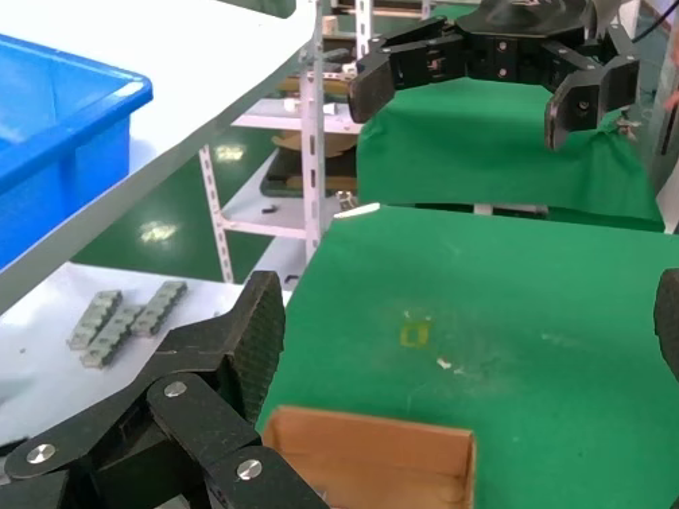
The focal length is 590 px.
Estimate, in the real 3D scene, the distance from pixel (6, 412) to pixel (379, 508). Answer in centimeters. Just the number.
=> 49.5
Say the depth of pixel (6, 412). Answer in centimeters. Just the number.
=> 75.6
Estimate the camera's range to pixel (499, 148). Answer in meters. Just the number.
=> 1.341
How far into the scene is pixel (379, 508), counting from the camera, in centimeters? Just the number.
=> 50.2
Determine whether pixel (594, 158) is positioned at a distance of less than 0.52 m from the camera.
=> No.
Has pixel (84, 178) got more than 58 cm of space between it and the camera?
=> No.
